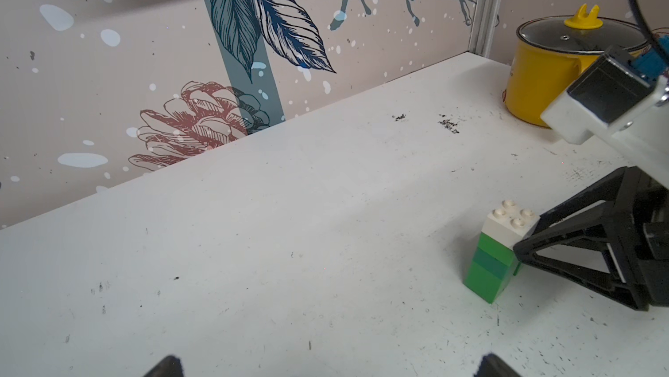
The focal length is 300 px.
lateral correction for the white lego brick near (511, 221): right
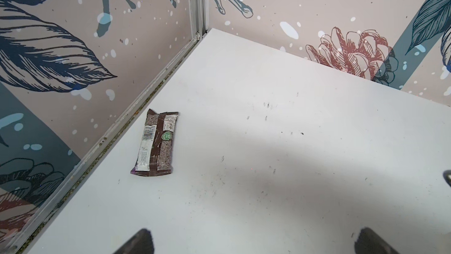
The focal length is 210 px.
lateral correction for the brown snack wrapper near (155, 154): left
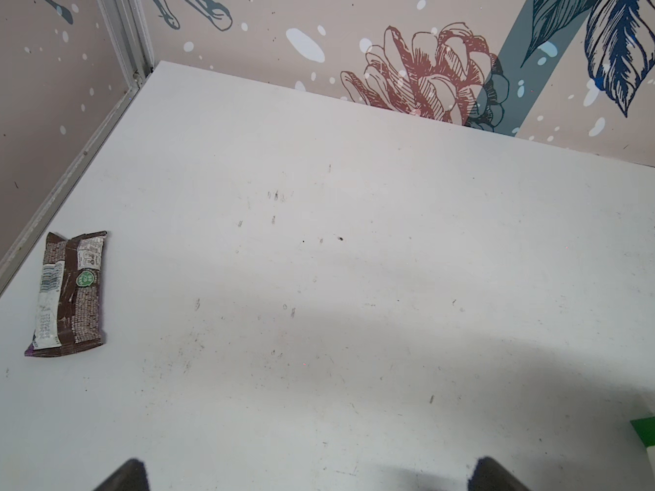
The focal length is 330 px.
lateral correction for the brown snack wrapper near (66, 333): left
